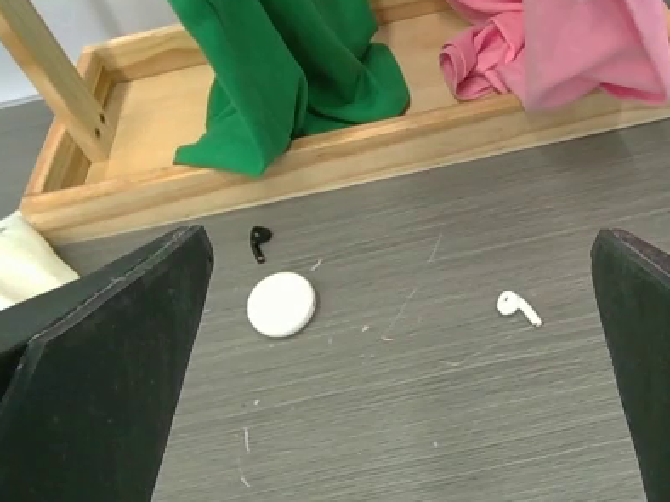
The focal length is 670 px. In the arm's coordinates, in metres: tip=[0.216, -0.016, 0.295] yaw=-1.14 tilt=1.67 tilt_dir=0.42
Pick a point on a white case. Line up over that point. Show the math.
White case: at (281, 303)
Spot straight below the gripper: below the picture
Offset right in the picture ≈ -0.138 m
Offset up in the picture ≈ 0.177 m
Picture right, in the arm's axes = (cos(yaw), sin(yaw)) = (cos(-1.14), sin(-1.14)) = (0.418, -0.909)
Picture up, in the arm's axes = (-sin(yaw), cos(yaw)) = (0.909, 0.418)
Move = offset right * picture right + offset up * picture up = -0.138 * (0.418, -0.909) + 0.177 * (0.909, 0.418) = (0.103, 0.199) m
Target = tip + move = (0.216, -0.016) + (0.103, 0.199) = (0.319, 0.183) m
Length of the move = sqrt(0.103^2 + 0.199^2) = 0.224 m
Already lined up (within 0.02 m)? 0.224 >= 0.02, so no
